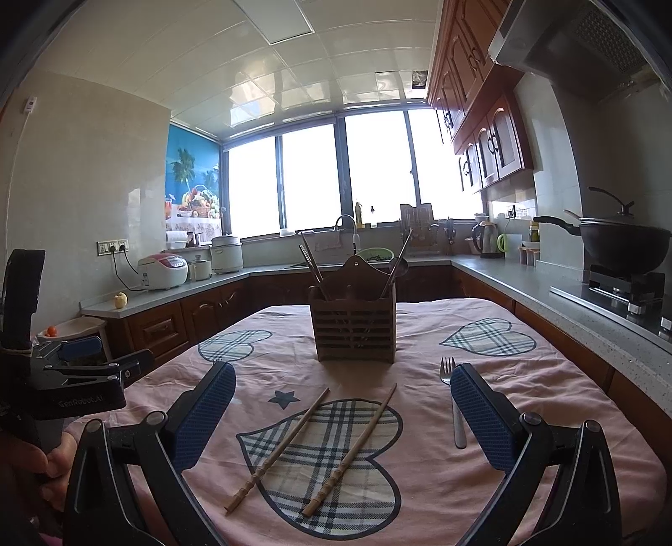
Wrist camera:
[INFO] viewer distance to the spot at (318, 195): 7.9ft
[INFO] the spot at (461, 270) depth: 4.2ft
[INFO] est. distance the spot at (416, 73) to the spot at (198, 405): 7.5ft
